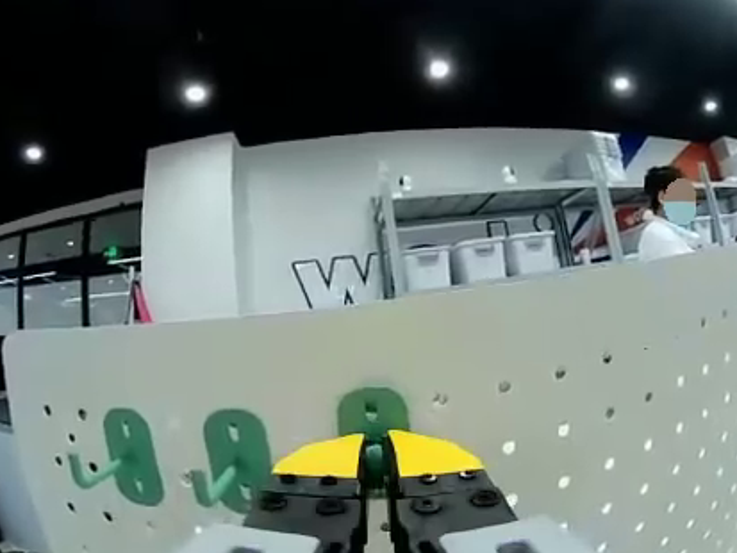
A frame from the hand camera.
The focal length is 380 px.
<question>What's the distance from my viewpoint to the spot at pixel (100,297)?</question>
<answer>about 2.901 m</answer>
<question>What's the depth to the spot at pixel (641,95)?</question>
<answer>about 2.721 m</answer>
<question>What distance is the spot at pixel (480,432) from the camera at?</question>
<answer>about 0.131 m</answer>
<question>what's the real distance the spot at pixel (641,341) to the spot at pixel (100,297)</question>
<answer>about 3.826 m</answer>
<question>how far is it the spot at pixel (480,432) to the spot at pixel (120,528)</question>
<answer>about 0.168 m</answer>
